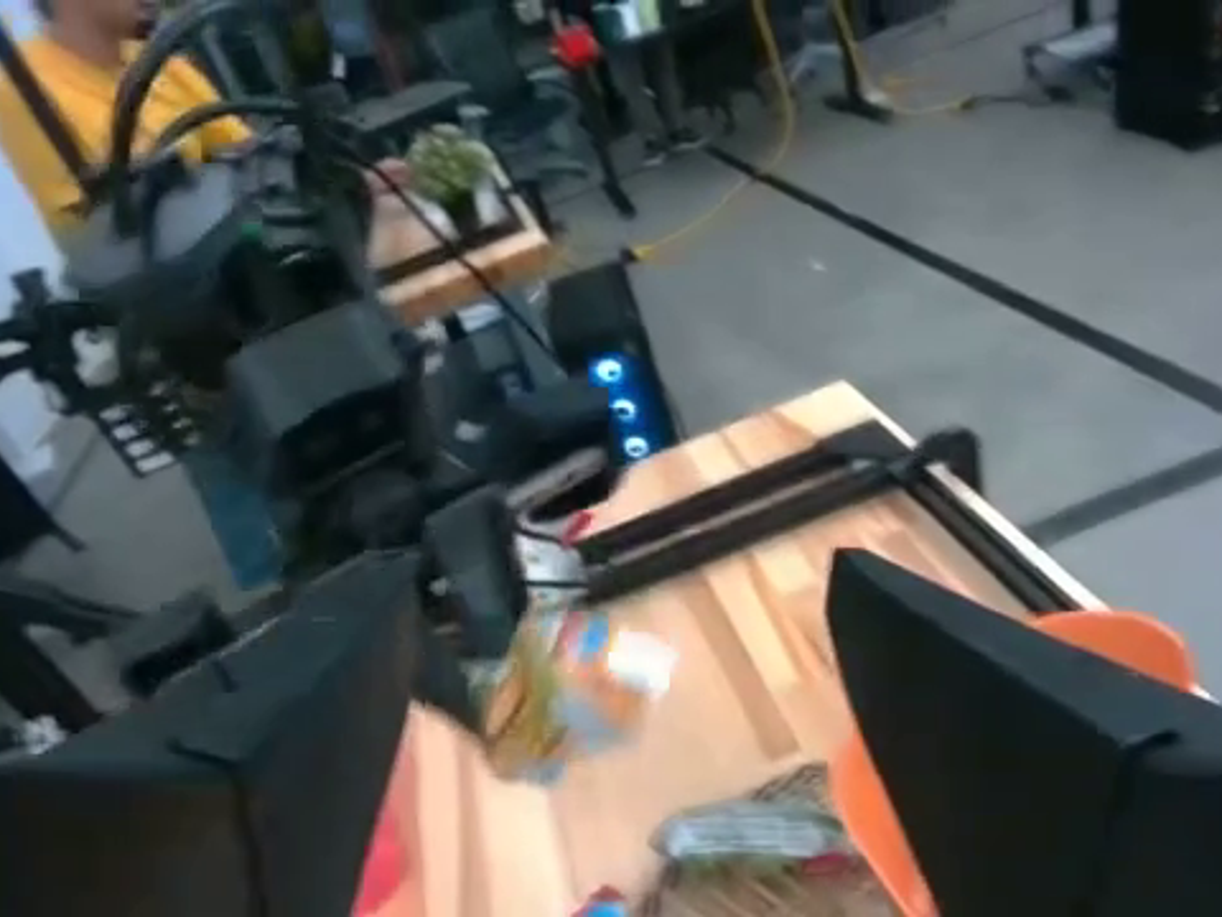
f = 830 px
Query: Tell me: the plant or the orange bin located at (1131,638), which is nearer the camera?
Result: The orange bin.
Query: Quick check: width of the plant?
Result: About 176 millimetres.
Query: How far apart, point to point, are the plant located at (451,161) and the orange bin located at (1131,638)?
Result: About 1584 millimetres.
